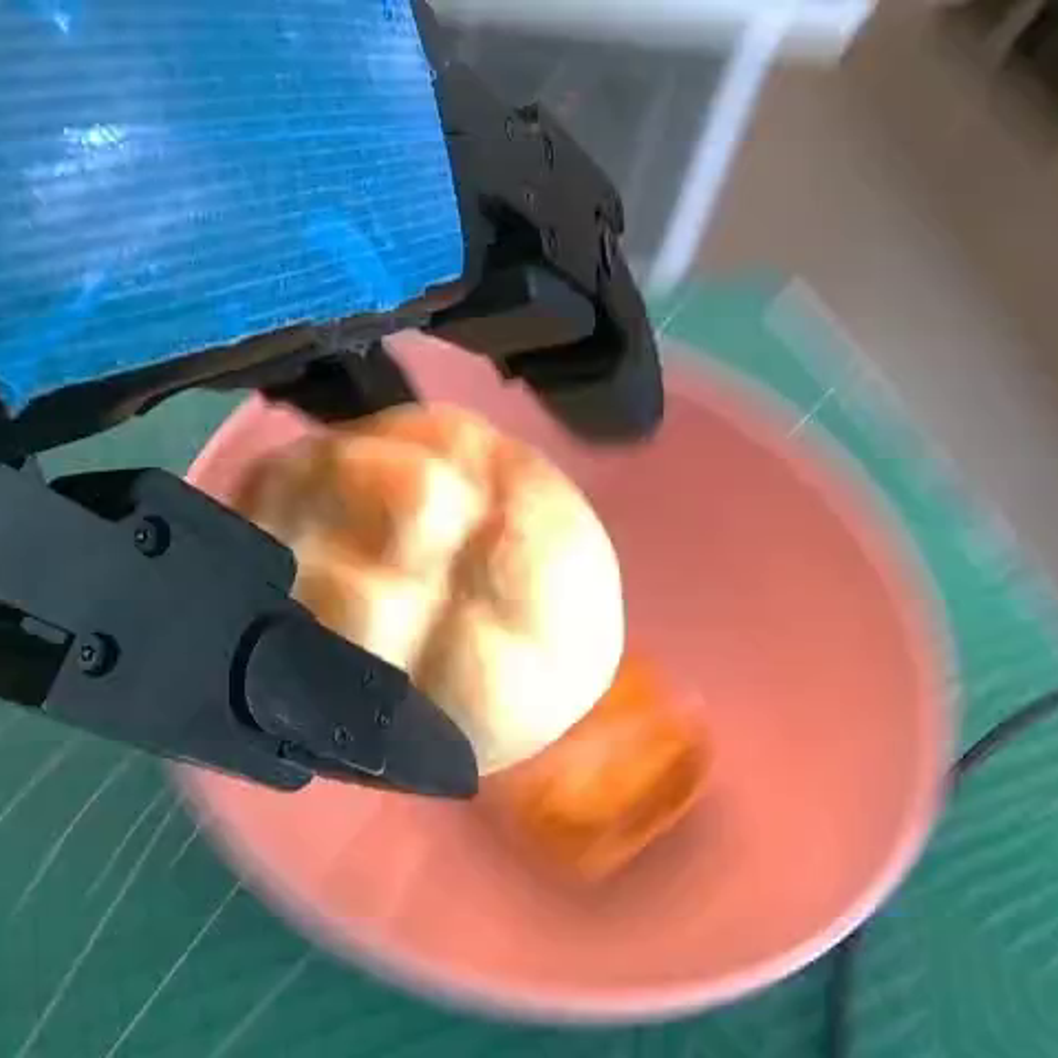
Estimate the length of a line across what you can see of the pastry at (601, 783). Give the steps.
Actual size ≈ 6.0 cm
Opposite edges: (522, 852), (691, 707)
Apparent size = sqrt((691 - 522)^2 + (852 - 707)^2) = 223 px
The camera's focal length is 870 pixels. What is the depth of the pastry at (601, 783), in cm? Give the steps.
Distance from the camera = focal length * actual size / apparent size = 870 * 6.0 / 223 = 23.4 cm
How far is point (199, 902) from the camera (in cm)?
24.8
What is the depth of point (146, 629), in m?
0.081
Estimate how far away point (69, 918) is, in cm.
24.0
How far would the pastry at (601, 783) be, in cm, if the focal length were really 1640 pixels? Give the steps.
Distance from the camera = focal length * actual size / apparent size = 1640 * 6.0 / 223 = 44.1 cm
